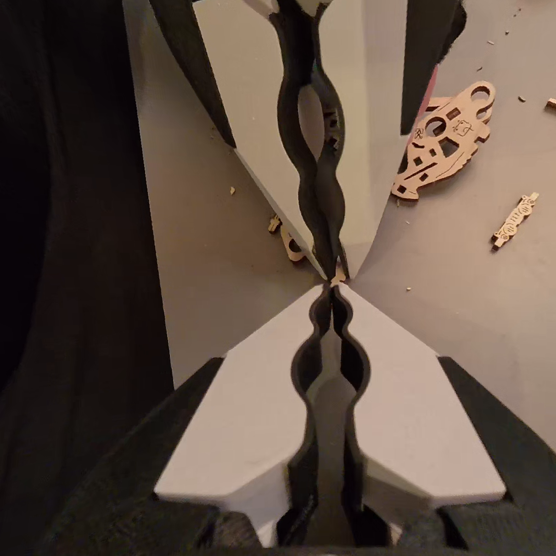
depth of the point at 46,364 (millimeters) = 195
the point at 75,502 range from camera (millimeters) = 63
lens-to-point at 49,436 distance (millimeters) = 182
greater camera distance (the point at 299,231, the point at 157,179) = point at 157,179
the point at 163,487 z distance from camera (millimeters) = 64
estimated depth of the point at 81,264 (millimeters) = 212
